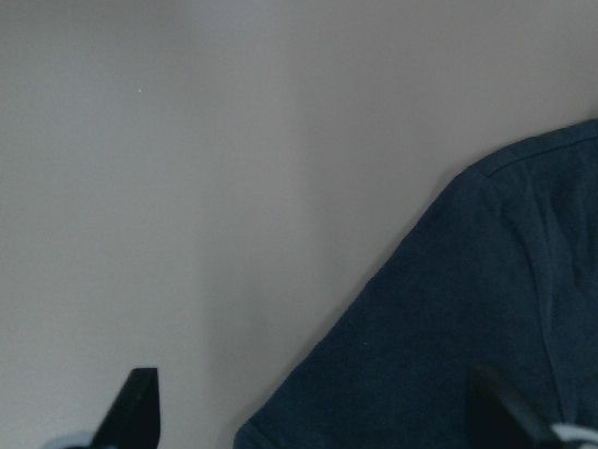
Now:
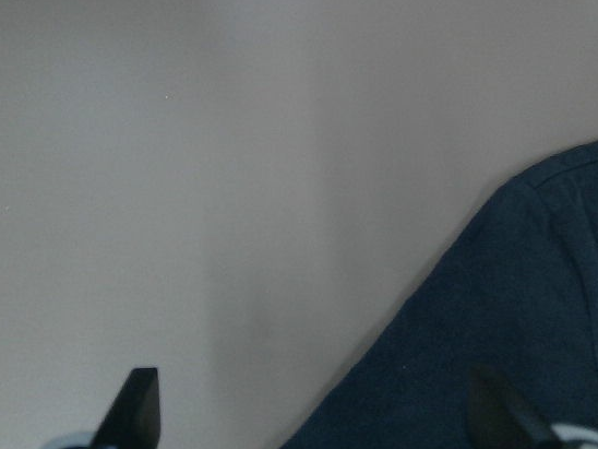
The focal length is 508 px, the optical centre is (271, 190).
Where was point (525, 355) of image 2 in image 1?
[478, 331]
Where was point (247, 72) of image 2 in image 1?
[219, 67]
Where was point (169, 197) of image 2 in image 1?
[145, 186]
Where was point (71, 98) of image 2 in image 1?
[49, 92]
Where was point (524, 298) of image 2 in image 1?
[477, 279]
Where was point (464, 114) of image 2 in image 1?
[425, 108]
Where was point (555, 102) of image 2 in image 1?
[511, 96]
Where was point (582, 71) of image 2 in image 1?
[536, 68]
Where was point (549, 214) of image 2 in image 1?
[502, 201]
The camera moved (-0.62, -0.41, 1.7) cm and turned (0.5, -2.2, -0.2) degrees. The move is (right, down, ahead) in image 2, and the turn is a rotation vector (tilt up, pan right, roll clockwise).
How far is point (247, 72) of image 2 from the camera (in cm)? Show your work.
In image 1: (219, 67)
Lens distortion: small
With the camera's turn undone = (219, 67) rotated by (-0.5, 2.2, 0.2) degrees = (239, 72)
Shift in x = 239 - 247 = -8 px, too small to triangulate
Depth ≈ 34.3 cm
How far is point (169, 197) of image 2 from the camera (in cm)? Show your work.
In image 1: (145, 186)
Lens distortion: small
With the camera's turn undone = (145, 186) rotated by (-0.5, 2.2, 0.2) degrees = (166, 190)
Shift in y = 190 - 197 = -7 px, too small to triangulate
Depth ≈ 30.2 cm
